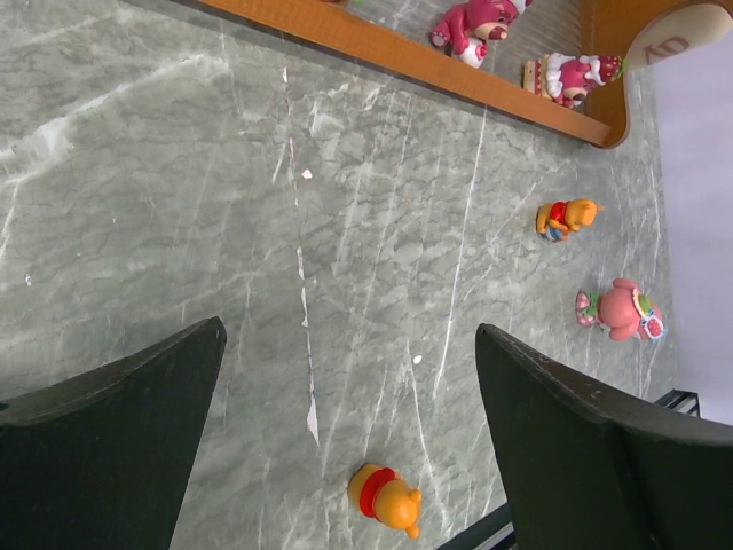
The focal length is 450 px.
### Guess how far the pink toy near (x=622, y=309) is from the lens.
41 cm.

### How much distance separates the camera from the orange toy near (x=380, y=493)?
24 cm.

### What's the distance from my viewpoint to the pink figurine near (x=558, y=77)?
38 cm.

